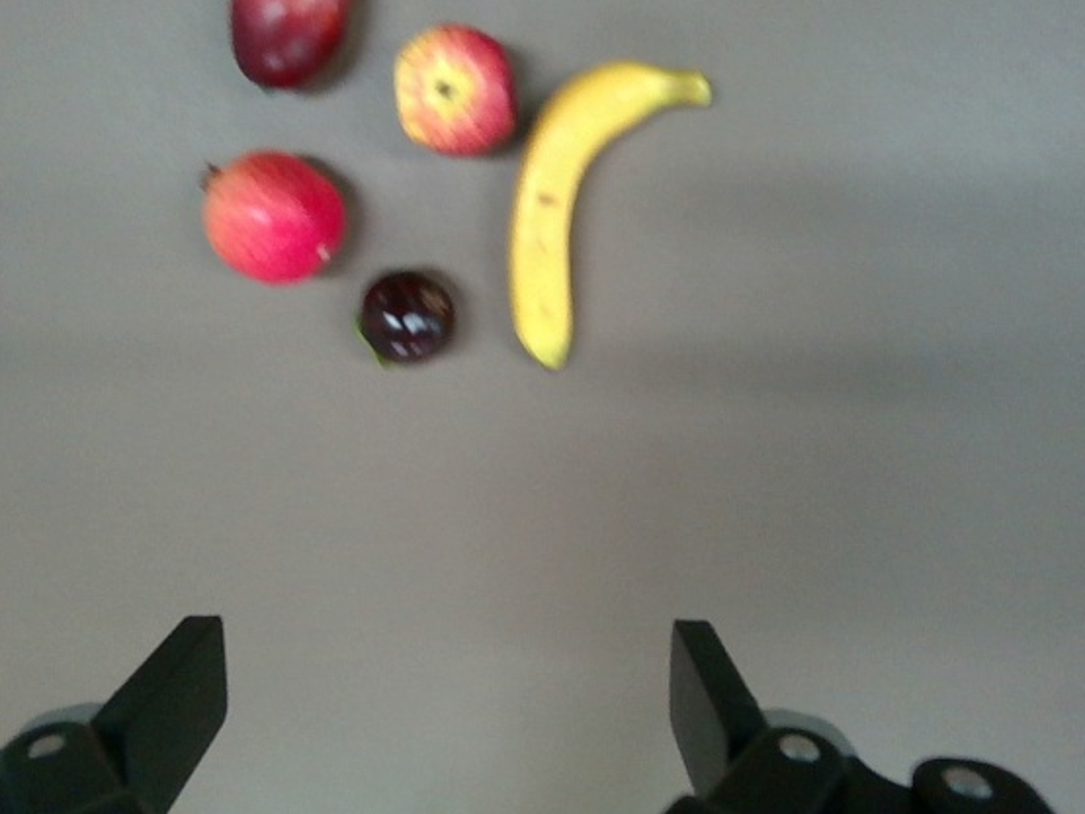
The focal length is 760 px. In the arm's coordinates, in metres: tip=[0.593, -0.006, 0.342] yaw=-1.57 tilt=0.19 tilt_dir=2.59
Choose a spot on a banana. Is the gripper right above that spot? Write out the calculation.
Banana: at (603, 100)
Where the gripper would land: (530, 345)
Error right in the picture ≈ 0.042 m
Error up in the picture ≈ 0.142 m
Picture right, in the arm's axes = (cos(yaw), sin(yaw)) = (cos(-1.57), sin(-1.57)) = (0.001, -1.000)
Picture up, in the arm's axes = (-sin(yaw), cos(yaw)) = (1.000, 0.001)
Move = error right * picture right + error up * picture up = 0.042 * (0.001, -1.000) + 0.142 * (1.000, 0.001) = (0.142, -0.042) m
Goal = tip + move = (0.593, -0.006) + (0.142, -0.042) = (0.735, -0.048) m
Length of the move = sqrt(0.142^2 + (-0.042)^2) = 0.148 m
Lined up (within 0.02 m)? 0.148 >= 0.02, so no
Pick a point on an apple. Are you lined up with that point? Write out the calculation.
Apple: at (452, 75)
Where the gripper would land: (530, 345)
Error right in the picture ≈ -0.038 m
Error up in the picture ≈ 0.154 m
Picture right, in the arm's axes = (cos(yaw), sin(yaw)) = (cos(-1.57), sin(-1.57)) = (0.001, -1.000)
Picture up, in the arm's axes = (-sin(yaw), cos(yaw)) = (1.000, 0.001)
Move = error right * picture right + error up * picture up = -0.038 * (0.001, -1.000) + 0.154 * (1.000, 0.001) = (0.154, 0.038) m
Goal = tip + move = (0.593, -0.006) + (0.154, 0.038) = (0.747, 0.032) m
Length of the move = sqrt(0.154^2 + 0.038^2) = 0.159 m
Lined up (within 0.02 m)? 0.159 >= 0.02, so no
